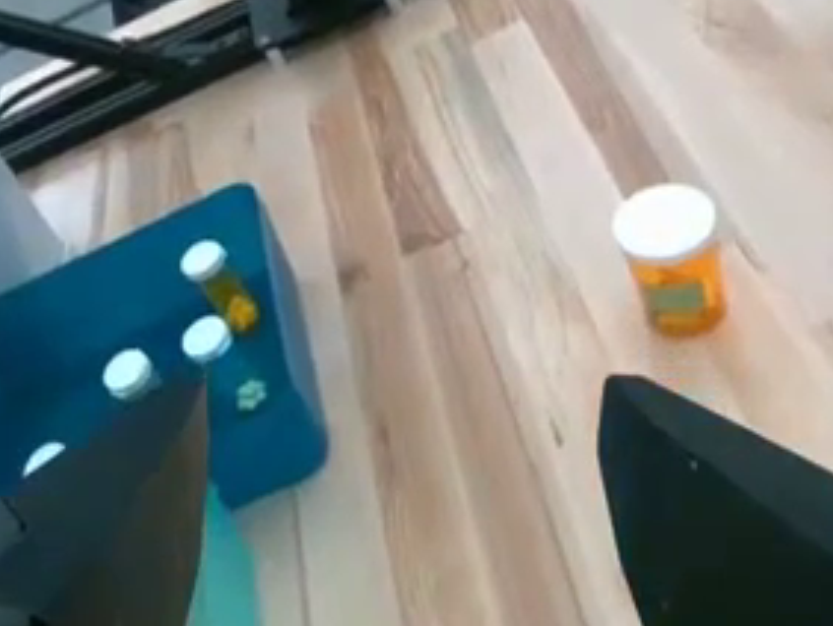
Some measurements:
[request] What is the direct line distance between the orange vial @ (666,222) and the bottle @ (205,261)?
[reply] Roughly 25.9cm.
